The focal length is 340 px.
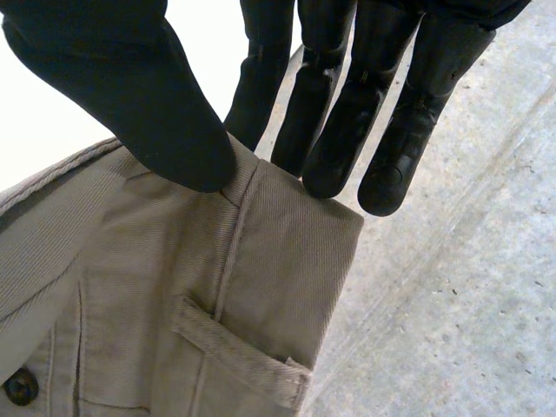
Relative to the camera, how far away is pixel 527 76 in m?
0.671

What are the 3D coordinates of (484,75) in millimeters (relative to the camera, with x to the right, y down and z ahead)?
(436, -272, 706)

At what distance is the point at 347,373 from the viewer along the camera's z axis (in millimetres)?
624

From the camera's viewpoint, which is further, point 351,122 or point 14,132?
point 14,132

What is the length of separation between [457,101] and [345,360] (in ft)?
1.872

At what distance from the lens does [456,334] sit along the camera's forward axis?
22.70 inches

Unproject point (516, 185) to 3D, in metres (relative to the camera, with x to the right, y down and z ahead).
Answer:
(0.438, -0.037, 0.615)

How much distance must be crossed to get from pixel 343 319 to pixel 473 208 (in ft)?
1.052

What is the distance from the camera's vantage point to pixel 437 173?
678mm

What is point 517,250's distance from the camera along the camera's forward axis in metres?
0.582

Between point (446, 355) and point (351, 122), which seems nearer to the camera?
point (351, 122)

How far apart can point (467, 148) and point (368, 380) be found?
47.9cm

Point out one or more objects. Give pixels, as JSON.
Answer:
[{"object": "waistband", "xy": [261, 226]}]

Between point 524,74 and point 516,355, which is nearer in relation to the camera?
point 516,355

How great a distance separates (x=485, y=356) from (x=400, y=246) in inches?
8.77

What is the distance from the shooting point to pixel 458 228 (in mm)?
630

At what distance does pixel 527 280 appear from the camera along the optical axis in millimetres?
562

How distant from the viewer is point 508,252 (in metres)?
0.585
